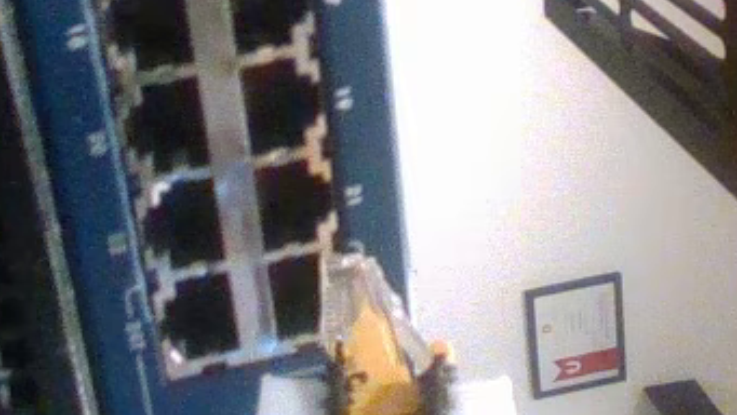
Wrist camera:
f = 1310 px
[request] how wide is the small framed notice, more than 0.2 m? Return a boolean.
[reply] true
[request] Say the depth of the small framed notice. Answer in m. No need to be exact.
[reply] 4.0
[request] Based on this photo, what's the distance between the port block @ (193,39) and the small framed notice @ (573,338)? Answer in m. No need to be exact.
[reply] 4.0
